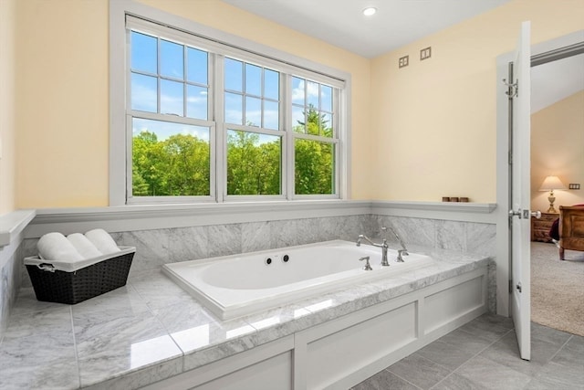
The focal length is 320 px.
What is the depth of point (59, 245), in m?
1.604
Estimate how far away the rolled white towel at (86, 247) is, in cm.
170.1
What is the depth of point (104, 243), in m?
1.819
